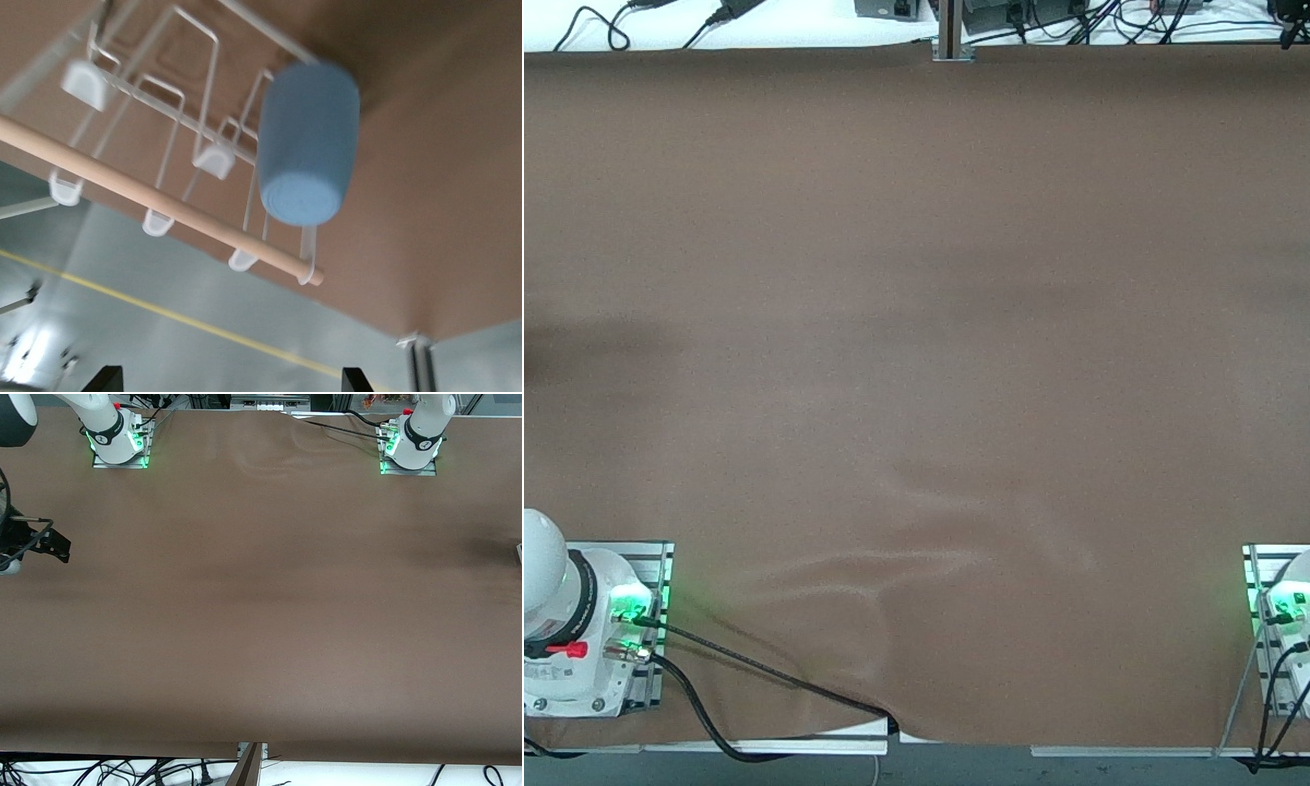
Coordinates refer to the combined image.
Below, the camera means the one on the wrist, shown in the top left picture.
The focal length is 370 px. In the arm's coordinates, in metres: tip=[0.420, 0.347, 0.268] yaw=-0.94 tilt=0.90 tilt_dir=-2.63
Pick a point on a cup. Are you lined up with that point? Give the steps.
Cup: pixel (307, 142)
Spot straight below the gripper: (280, 81)
Error right in the picture ≈ 0.024 m
Error up in the picture ≈ 0.000 m
Picture right, in the arm's axes = (cos(yaw), sin(yaw)) = (cos(-0.94), sin(-0.94)) = (0.590, -0.808)
Picture up, in the arm's axes = (-sin(yaw), cos(yaw)) = (0.808, 0.590)
Move = error right · picture right + error up · picture up = 0.024 · (0.590, -0.808) + 0.000 · (0.808, 0.590) = (0.014, -0.019) m
Target = tip + move = (0.420, 0.347) + (0.014, -0.019) = (0.434, 0.328) m
Distance to move = √(0.014² + (-0.019)²) = 0.024 m
Lined up (within 0.02 m)? 0.024 ≥ 0.02, so no
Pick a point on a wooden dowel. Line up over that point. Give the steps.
Wooden dowel: pixel (131, 182)
Spot straight below the gripper: (280, 81)
Error right in the picture ≈ -0.082 m
Error up in the picture ≈ -0.001 m
Picture right, in the arm's axes = (cos(yaw), sin(yaw)) = (cos(-0.94), sin(-0.94)) = (0.590, -0.808)
Picture up, in the arm's axes = (-sin(yaw), cos(yaw)) = (0.808, 0.590)
Move = error right · picture right + error up · picture up = -0.082 · (0.590, -0.808) + (-0.001) · (0.808, 0.590) = (-0.049, 0.066) m
Target = tip + move = (0.420, 0.347) + (-0.049, 0.066) = (0.371, 0.413) m
Distance to move = √((-0.049)² + 0.066²) = 0.082 m
Lined up before moving (within 0.02 m)? 0.082 ≥ 0.02, so no
